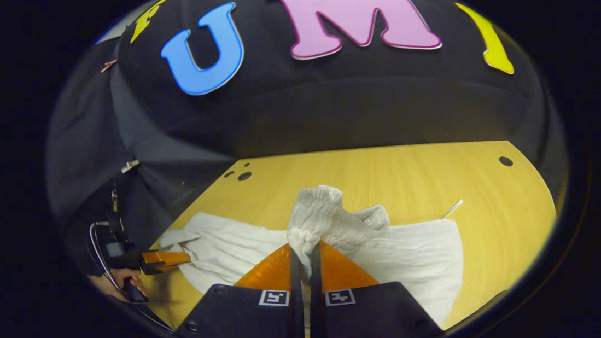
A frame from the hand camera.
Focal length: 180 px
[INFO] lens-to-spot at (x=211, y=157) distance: 733 millimetres
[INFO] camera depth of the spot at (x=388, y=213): 298 millimetres
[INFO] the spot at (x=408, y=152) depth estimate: 440 millimetres
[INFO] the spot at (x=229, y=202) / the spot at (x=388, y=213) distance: 460 millimetres
